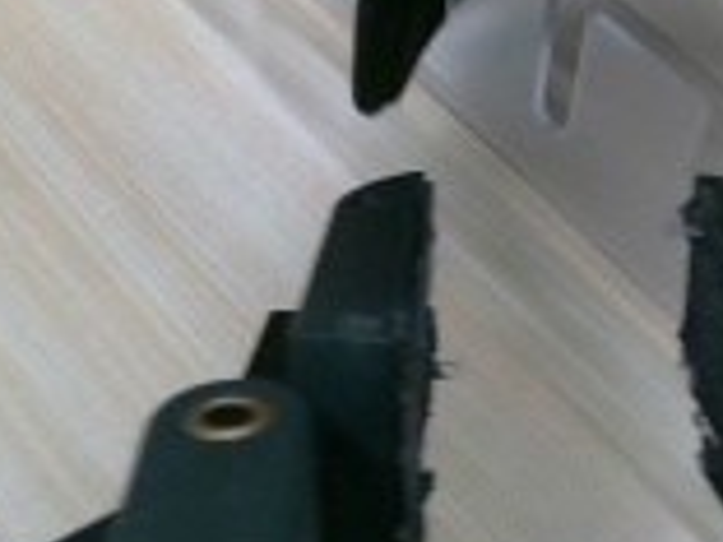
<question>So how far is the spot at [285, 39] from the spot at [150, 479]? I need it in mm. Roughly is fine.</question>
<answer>208</answer>
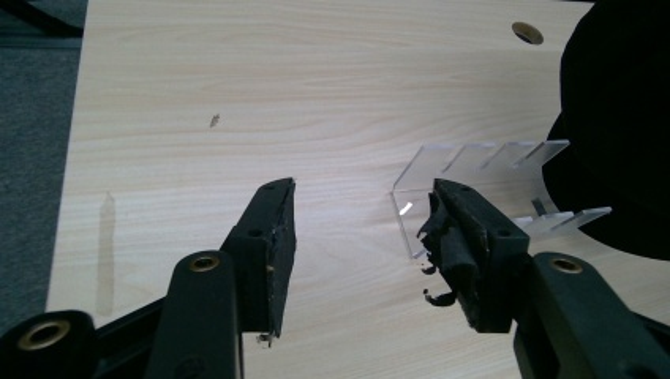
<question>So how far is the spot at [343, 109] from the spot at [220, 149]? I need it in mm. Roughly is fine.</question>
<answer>128</answer>
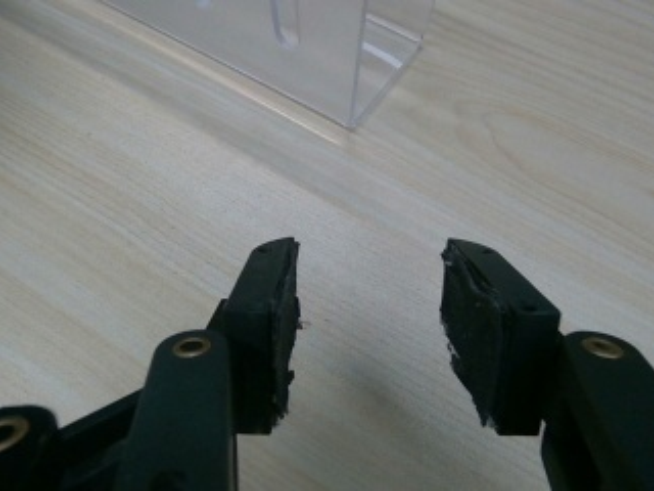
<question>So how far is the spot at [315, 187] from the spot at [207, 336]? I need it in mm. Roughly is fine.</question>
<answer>102</answer>
